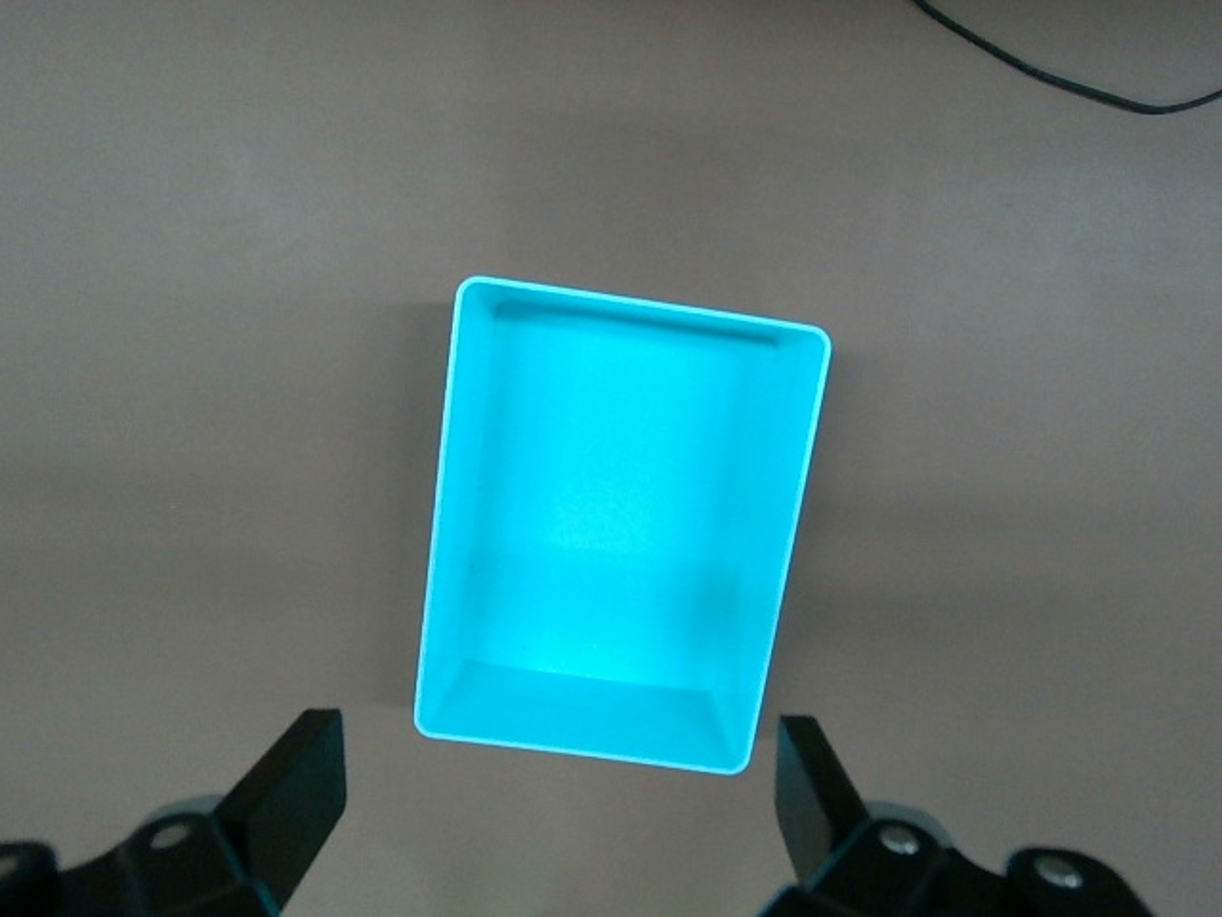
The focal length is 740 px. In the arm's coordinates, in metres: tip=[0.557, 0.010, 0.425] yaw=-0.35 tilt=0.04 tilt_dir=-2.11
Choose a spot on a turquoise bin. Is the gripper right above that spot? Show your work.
Turquoise bin: at (631, 438)
Going straight down, the gripper lands at: (600, 453)
Error right in the image ≈ 0.024 m
Error up in the image ≈ 0.011 m
Image right, in the arm's axes = (cos(yaw), sin(yaw)) = (cos(-0.35), sin(-0.35)) = (0.939, -0.343)
Image up, in the arm's axes = (-sin(yaw), cos(yaw)) = (0.343, 0.939)
Move = error right * image right + error up * image up = 0.024 * (0.939, -0.343) + 0.011 * (0.343, 0.939) = (0.026, 0.002) m
New position = tip + move = (0.557, 0.010) + (0.026, 0.002) = (0.583, 0.012) m
Length of the move = sqrt(0.026^2 + 0.002^2) = 0.026 m
Lined up (within 0.02 m)? 0.026 >= 0.02, so no
